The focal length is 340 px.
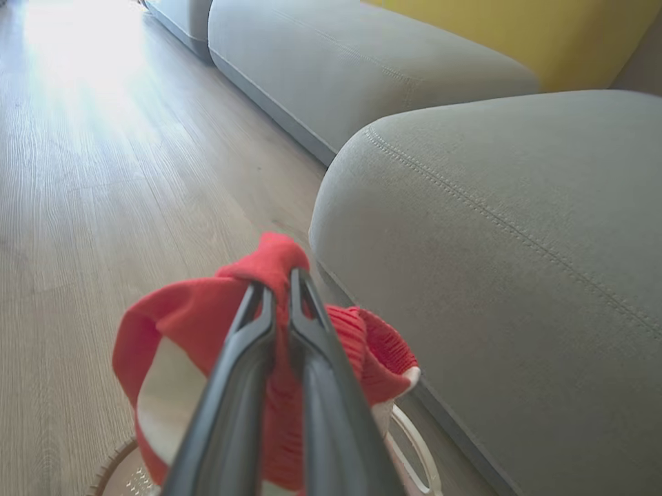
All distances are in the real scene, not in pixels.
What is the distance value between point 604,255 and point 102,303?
70.5cm

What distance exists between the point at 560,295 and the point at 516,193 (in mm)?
115

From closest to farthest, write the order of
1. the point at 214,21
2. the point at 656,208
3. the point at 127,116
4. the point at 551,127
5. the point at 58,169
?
the point at 656,208
the point at 551,127
the point at 58,169
the point at 127,116
the point at 214,21

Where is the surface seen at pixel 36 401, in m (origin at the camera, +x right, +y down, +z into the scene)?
(-0.417, 0.221, 0.430)

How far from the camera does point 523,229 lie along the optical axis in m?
0.360

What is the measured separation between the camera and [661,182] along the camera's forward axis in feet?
1.389

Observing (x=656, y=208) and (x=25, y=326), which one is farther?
(x=25, y=326)

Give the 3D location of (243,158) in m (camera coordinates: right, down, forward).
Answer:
(-0.271, -0.276, 1.008)

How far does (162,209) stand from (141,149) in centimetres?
31.1

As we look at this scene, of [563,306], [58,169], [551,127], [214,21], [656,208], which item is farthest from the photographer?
[214,21]

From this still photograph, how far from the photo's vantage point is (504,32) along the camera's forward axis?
105.9 centimetres

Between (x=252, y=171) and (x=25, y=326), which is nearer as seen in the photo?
(x=25, y=326)

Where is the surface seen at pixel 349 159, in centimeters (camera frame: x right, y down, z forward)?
(2.6, -12.9, 49.4)

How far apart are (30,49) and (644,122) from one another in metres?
2.271

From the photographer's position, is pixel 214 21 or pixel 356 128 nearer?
pixel 356 128

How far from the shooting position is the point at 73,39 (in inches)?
62.91

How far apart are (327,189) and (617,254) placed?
34.9 centimetres

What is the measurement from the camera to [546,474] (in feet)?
1.193

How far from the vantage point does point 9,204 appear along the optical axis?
68.4 cm

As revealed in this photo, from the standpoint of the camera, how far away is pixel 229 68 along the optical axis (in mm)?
1302

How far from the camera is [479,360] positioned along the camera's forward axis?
392 mm

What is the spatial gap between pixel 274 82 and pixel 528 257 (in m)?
0.957

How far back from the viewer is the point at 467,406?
0.421 metres
